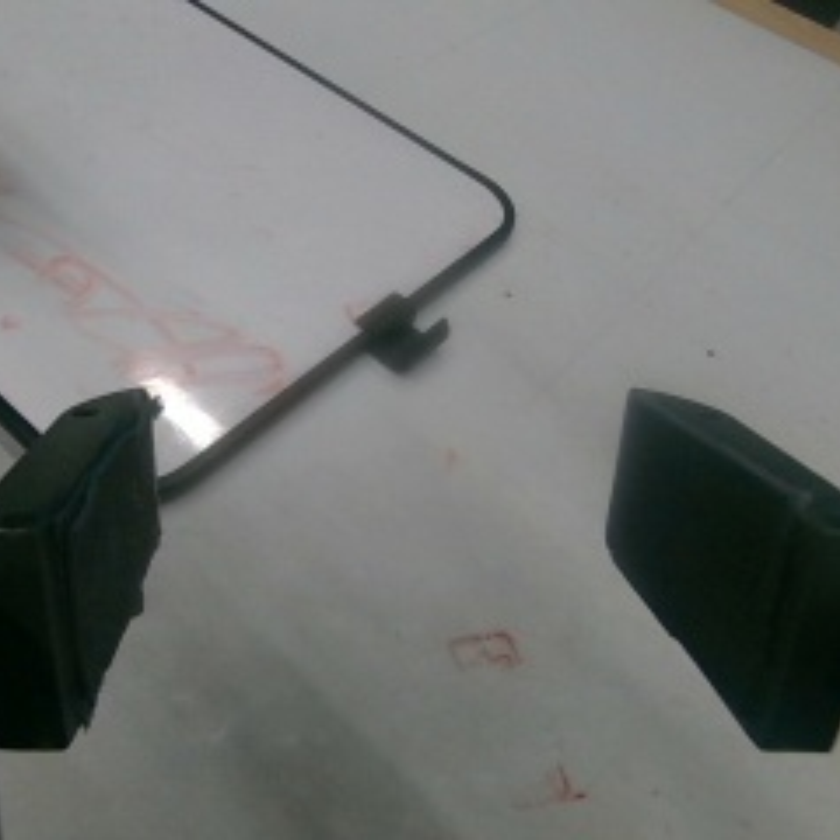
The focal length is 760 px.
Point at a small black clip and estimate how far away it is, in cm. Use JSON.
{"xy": [400, 341], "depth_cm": 19.3}
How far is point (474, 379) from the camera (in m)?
0.194
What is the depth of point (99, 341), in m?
0.178
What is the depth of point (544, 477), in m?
0.180
